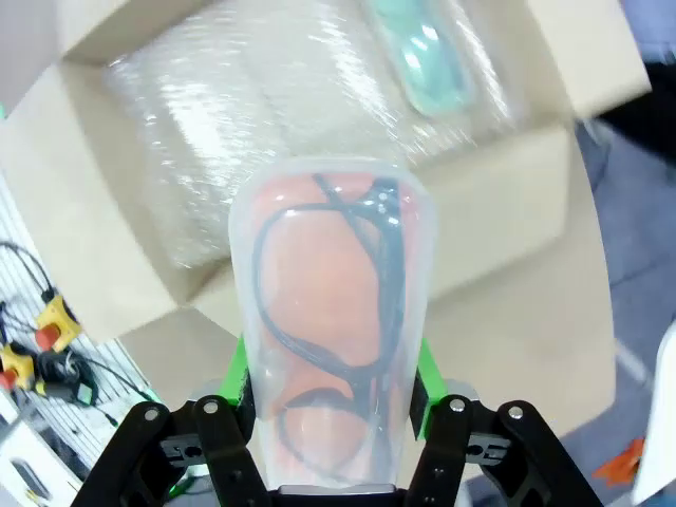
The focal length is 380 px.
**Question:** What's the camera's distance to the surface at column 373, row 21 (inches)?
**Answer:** 12.1 in

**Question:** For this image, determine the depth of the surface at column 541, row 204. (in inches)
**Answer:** 12.1 in

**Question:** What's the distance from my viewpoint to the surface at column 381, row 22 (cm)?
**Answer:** 29.3 cm

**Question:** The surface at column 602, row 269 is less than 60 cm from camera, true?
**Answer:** Yes

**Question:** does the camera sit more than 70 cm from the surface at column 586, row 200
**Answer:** No

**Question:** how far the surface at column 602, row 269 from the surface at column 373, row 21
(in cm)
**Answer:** 38.6 cm

